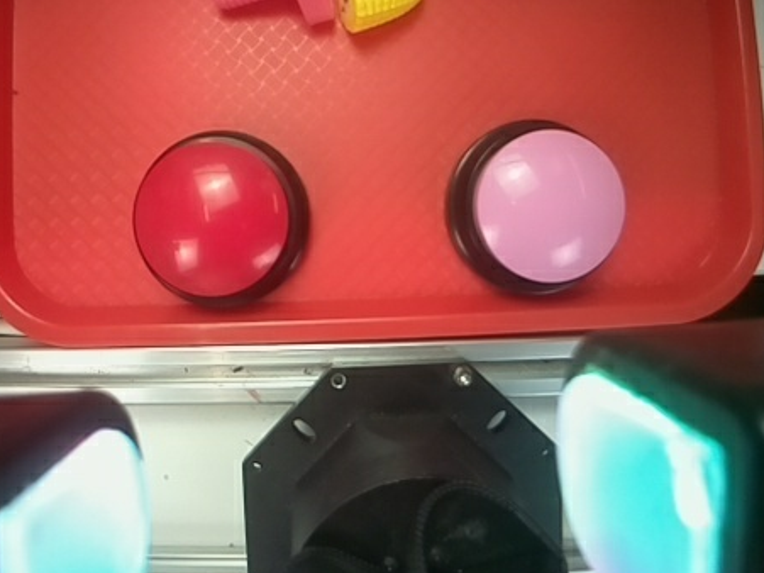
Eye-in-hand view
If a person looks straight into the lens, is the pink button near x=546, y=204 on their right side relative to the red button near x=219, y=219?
no

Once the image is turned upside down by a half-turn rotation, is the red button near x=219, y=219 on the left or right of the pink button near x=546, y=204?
right

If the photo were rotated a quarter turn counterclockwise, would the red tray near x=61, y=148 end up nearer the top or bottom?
bottom

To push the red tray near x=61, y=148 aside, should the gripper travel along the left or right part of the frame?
left

